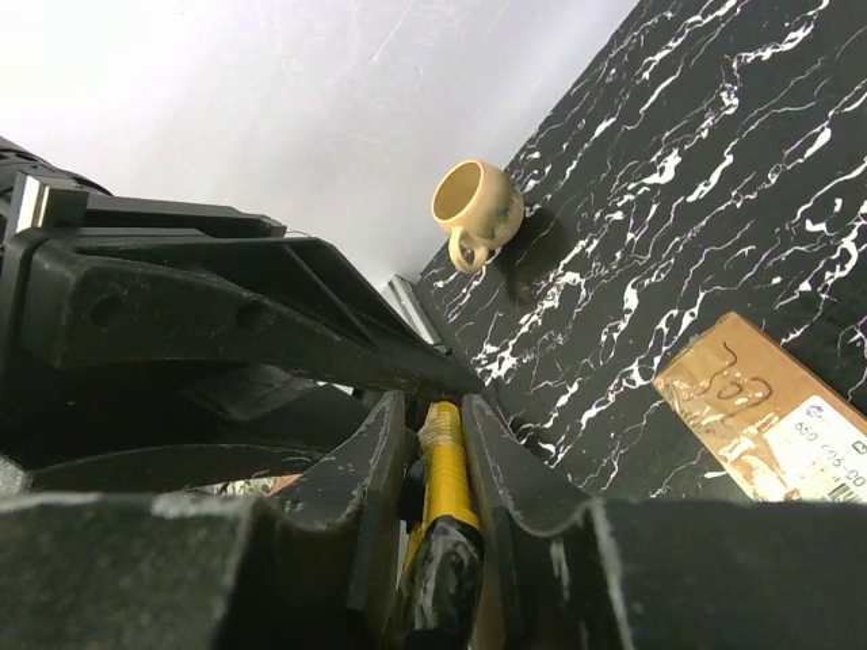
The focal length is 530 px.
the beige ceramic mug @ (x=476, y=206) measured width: 12 centimeters
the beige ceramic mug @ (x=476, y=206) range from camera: 60 centimeters
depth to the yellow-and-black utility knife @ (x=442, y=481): 11 centimeters
